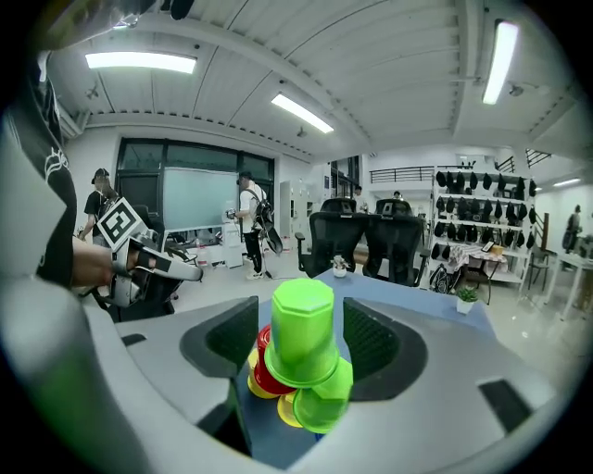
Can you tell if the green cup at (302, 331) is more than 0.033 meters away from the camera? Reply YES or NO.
YES
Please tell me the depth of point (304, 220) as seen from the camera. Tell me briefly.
Approximately 3.64 meters.
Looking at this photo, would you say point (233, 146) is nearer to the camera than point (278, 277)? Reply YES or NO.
NO
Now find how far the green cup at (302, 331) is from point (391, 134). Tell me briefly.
Somewhere around 3.89 meters.
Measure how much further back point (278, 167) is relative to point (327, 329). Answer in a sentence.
That's about 3.46 meters.
